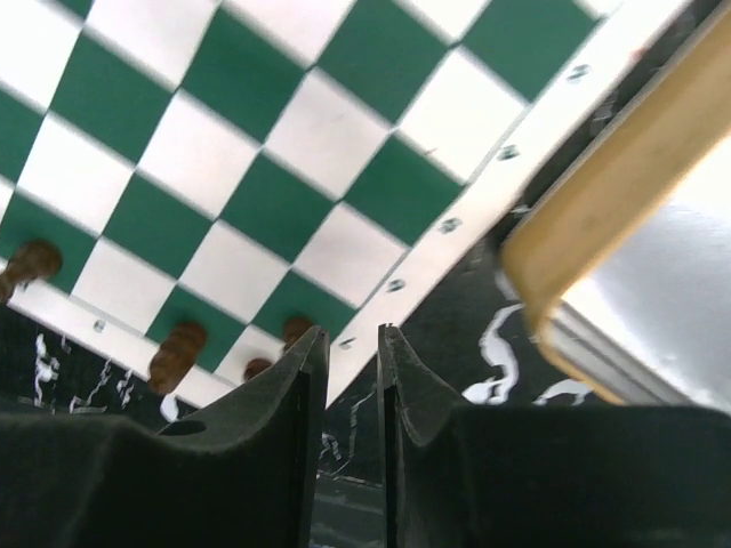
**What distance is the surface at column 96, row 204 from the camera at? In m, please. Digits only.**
0.208

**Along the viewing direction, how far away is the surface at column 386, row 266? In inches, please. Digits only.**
8.5

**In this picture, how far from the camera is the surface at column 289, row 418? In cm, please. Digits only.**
9.6

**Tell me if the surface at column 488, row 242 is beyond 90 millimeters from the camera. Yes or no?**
Yes.

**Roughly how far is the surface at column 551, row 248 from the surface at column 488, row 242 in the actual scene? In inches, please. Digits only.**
1.5

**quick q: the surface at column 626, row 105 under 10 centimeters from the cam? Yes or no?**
No.

